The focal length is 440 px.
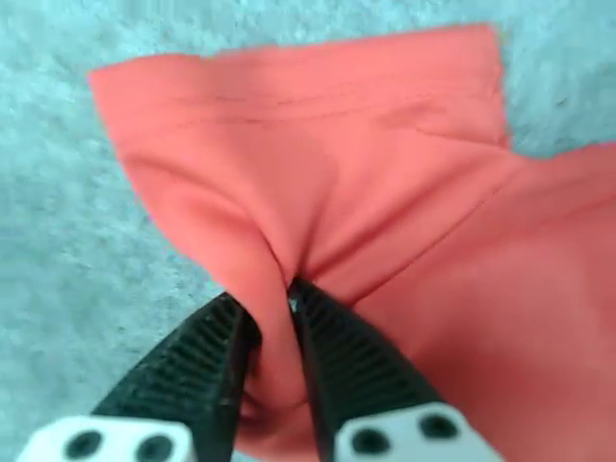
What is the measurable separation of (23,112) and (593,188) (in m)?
0.18

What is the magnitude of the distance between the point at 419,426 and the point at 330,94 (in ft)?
0.30

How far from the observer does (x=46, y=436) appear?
7.3cm

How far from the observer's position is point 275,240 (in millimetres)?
132

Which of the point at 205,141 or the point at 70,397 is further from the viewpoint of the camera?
the point at 70,397

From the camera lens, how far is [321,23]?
128 mm

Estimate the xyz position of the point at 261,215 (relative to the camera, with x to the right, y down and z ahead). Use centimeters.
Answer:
(-1.2, -0.3, 13.0)

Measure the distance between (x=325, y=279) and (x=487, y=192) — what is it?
0.186 feet

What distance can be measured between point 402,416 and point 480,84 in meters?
0.10

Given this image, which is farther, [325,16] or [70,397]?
[70,397]

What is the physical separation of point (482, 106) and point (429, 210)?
1.31 inches

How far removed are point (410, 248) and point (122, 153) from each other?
94mm

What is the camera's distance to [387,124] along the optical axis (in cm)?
12.9

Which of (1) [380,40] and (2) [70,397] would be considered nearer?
(1) [380,40]

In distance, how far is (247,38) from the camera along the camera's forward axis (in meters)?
0.13

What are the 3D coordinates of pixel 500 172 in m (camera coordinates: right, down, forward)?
(0.059, -0.016, 0.131)

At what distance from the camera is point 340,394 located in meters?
0.09

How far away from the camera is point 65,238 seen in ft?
0.50

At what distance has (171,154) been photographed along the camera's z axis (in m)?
0.13

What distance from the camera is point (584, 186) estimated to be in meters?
0.13

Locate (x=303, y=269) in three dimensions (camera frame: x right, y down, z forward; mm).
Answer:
(0, 14, 140)
